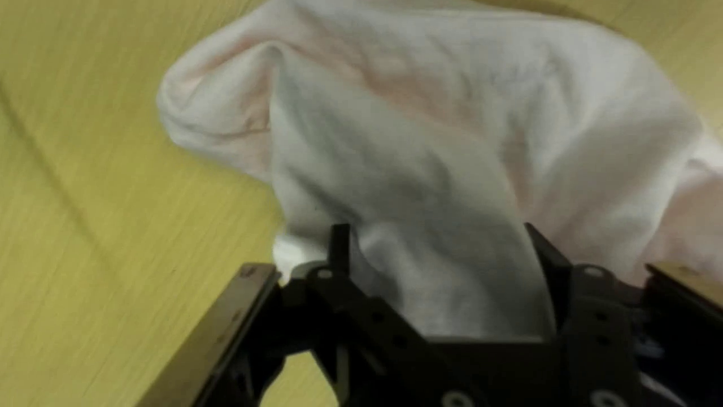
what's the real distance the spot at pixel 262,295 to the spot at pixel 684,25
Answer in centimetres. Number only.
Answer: 20.2
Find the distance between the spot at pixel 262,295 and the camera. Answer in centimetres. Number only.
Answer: 11.0
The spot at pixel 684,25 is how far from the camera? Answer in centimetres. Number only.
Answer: 17.6
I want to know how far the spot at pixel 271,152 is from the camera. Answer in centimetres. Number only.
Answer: 17.0
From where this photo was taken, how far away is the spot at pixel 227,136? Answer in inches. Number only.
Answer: 7.0
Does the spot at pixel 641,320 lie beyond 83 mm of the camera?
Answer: yep
